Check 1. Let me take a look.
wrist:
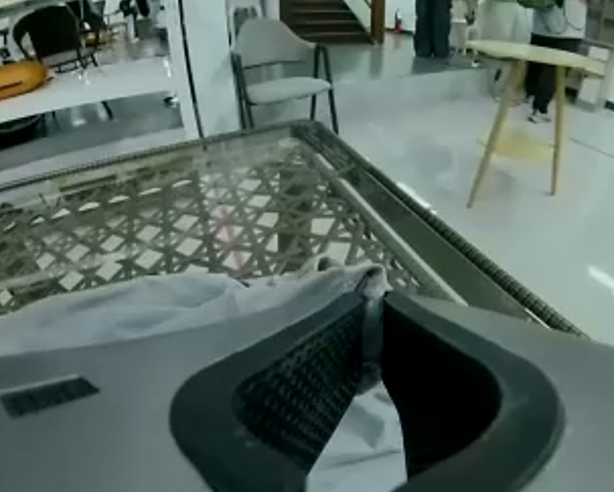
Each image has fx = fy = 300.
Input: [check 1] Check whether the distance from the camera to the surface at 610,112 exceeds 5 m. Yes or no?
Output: no
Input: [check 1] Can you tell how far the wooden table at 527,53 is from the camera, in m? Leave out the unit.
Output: 0.80
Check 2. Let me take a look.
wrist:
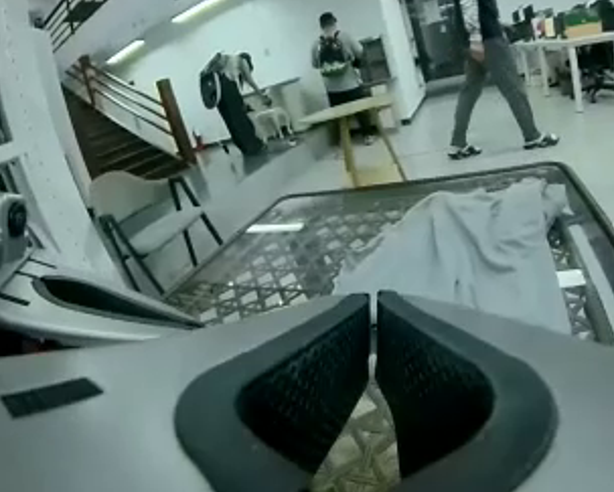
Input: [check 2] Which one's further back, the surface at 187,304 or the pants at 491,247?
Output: surface at 187,304
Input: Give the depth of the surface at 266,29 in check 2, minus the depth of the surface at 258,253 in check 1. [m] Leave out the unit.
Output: 3.46
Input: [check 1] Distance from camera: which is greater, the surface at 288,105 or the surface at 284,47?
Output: surface at 288,105
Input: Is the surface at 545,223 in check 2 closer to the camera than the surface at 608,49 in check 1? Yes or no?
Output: yes
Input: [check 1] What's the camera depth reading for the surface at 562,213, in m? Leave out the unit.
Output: 1.14
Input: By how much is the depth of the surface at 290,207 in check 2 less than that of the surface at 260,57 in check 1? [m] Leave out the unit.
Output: 0.78
